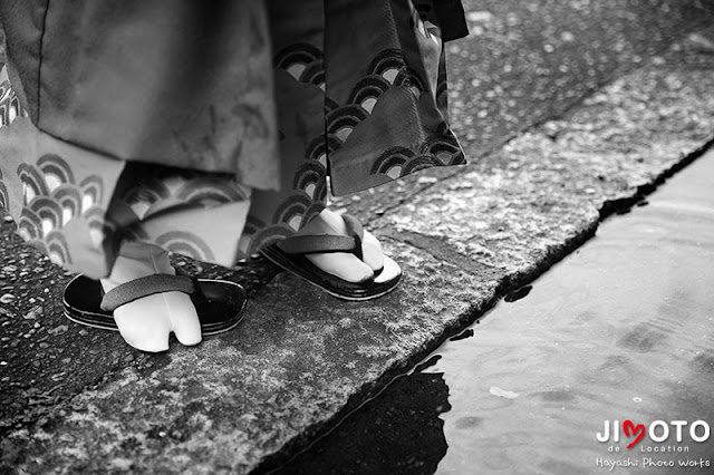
How far is the black zori sandal at (201, 292) from where the picture was taken? Write numbers in words.
One hundred eighteen centimetres
Depth of the sandal thong strap at (145, 289) from the viewer? Write numbers in words.
One hundred twelve centimetres
Answer this for the image: the point at (98, 107) closer to the camera than the point at (519, 213)?
Yep
How much deeper does the point at (630, 135) sit in the image than the point at (48, 275)? Write numbers in words.
Thirty-three centimetres
Determine the distance from the point at (630, 135) to the sandal thong strap at (145, 289). Write numbers in words.
Seventy-four centimetres
